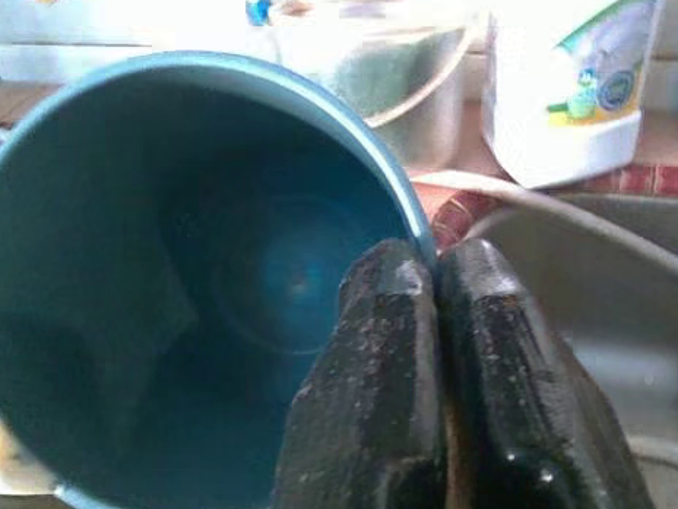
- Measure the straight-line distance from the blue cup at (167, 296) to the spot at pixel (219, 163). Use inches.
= 1.5
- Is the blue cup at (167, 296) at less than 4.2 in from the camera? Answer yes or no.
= no
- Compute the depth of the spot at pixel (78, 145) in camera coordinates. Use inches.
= 4.7
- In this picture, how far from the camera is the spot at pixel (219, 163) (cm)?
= 15.6
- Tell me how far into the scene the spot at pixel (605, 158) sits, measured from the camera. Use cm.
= 32.2
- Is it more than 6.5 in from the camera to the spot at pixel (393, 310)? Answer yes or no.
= no
